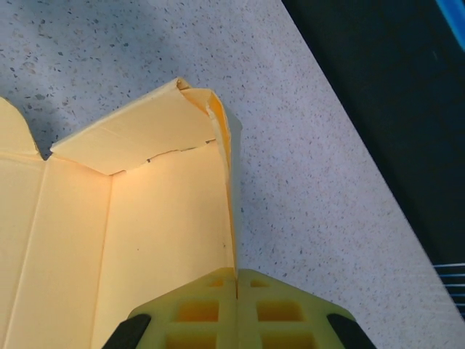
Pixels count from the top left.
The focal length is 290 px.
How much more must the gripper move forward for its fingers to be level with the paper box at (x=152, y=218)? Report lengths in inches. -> 2.1in.
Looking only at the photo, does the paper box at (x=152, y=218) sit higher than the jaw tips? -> Yes.
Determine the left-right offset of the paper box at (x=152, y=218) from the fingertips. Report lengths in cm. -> Left: 4.3cm.
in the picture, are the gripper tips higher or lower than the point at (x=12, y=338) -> Higher.
